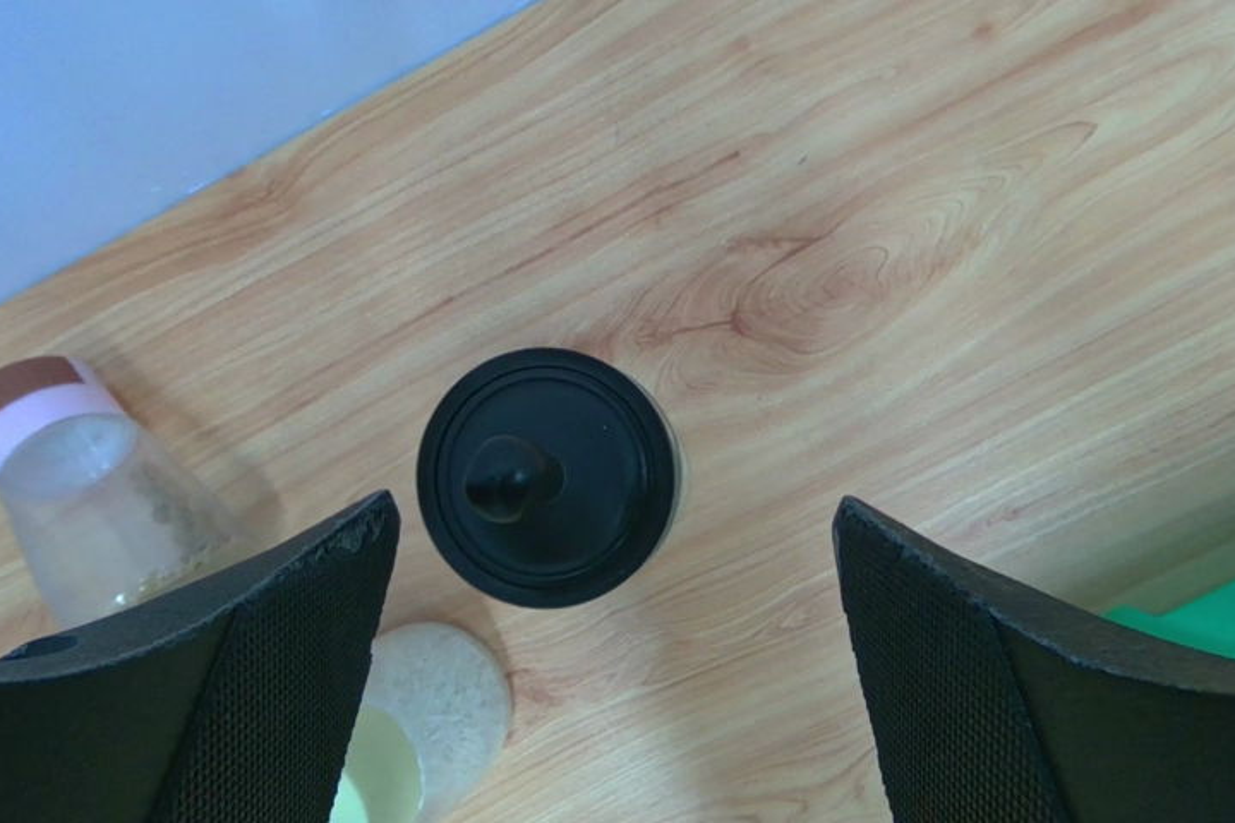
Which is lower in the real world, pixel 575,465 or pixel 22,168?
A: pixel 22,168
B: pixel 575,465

A: pixel 22,168

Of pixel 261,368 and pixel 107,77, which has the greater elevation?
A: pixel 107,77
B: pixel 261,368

A: pixel 107,77

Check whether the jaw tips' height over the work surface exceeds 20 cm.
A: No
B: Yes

A: No

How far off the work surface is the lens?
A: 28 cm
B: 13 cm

A: 28 cm

